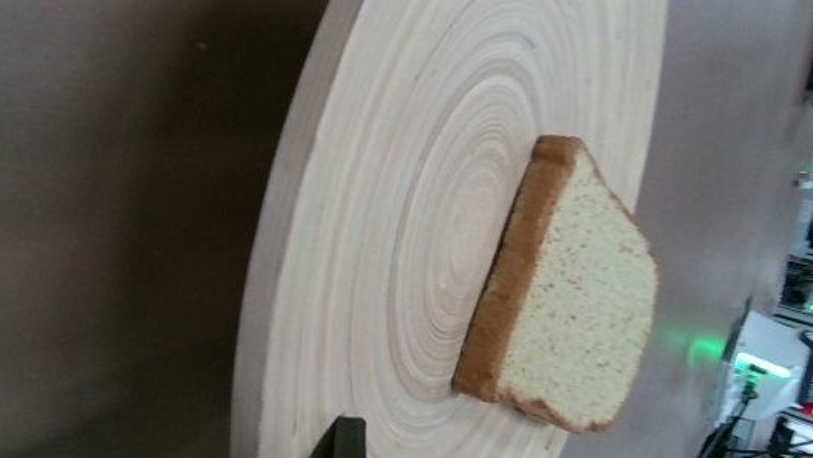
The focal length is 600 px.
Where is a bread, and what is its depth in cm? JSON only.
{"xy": [569, 290], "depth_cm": 24.3}
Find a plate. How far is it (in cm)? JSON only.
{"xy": [467, 158], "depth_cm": 19.9}
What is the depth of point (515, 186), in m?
0.23
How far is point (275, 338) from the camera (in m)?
0.10
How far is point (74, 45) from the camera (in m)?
0.12
